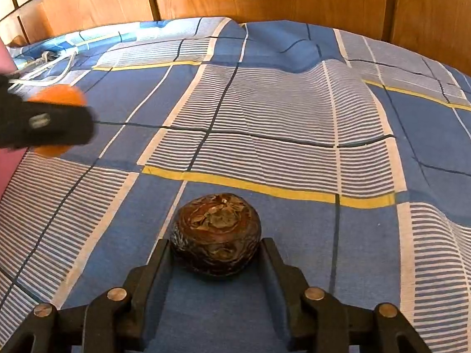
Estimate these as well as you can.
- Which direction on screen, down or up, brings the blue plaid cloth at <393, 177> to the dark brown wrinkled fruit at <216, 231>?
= down
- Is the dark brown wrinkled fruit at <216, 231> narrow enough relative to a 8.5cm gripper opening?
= Yes.
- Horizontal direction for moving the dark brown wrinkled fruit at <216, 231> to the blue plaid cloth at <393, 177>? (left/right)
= right
